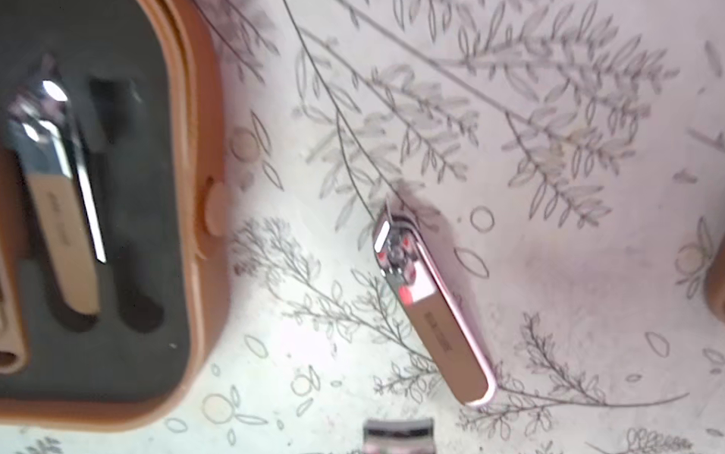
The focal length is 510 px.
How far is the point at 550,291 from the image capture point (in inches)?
5.30

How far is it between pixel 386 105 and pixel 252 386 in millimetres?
83

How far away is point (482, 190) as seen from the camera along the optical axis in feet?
0.421

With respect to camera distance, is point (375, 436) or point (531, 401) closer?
point (375, 436)

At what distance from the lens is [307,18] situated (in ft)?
0.396

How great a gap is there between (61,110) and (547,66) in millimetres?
111

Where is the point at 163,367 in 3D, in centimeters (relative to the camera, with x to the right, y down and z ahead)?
(-5.0, 3.3, 13.4)

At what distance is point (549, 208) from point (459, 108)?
0.033m

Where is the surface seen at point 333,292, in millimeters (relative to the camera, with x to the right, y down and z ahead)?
(-7, 17, 140)

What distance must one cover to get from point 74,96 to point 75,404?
74 mm

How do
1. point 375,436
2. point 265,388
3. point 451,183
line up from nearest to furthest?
point 375,436
point 451,183
point 265,388

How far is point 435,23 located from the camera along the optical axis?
0.119m

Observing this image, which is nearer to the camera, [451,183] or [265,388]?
[451,183]

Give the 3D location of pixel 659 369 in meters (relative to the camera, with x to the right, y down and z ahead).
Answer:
(0.084, 0.037, 0.138)

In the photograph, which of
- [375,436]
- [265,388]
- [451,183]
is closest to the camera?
[375,436]

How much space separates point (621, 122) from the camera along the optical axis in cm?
12.1

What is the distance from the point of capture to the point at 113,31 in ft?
0.362

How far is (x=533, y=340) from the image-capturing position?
0.455 ft

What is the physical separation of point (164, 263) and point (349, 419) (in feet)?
0.216

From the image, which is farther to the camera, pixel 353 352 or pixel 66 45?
pixel 353 352

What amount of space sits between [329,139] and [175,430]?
0.307 feet

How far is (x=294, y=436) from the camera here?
153mm

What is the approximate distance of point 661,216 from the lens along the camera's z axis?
4.99 inches
